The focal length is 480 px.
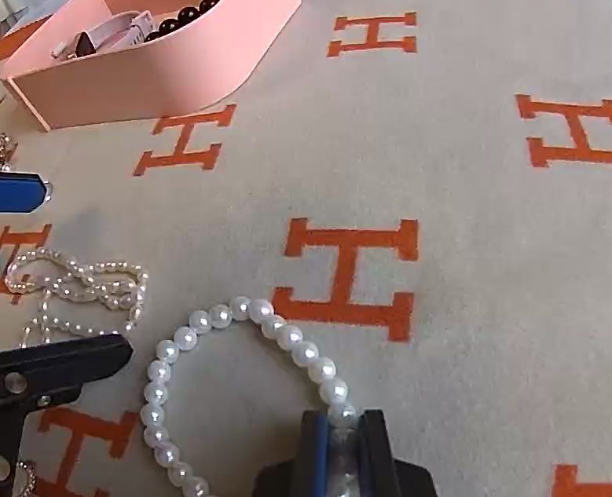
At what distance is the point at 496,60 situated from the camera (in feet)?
0.660

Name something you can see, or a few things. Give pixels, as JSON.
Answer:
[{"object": "white pearl bracelet", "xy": [214, 356]}]

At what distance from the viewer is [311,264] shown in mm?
161

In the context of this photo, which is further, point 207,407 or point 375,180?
point 375,180

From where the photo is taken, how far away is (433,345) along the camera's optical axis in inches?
5.24

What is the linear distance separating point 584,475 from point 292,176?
0.478ft

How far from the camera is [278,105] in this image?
0.217 m

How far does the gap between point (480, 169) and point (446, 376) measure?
0.080 metres

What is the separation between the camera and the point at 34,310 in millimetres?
188

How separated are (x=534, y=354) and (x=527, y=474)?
0.035 meters

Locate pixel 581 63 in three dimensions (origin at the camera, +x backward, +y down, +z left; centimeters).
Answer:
(-18.8, -9.2, -12.7)

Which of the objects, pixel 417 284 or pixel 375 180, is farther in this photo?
pixel 375 180

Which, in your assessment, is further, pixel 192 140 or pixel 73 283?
pixel 192 140

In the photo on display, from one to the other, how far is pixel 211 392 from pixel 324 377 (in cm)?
3.7

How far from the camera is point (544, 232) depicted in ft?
0.473

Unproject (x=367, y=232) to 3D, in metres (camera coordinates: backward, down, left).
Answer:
(-0.162, -0.005, -0.021)

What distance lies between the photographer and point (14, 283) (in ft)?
0.650

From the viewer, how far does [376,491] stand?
83 mm
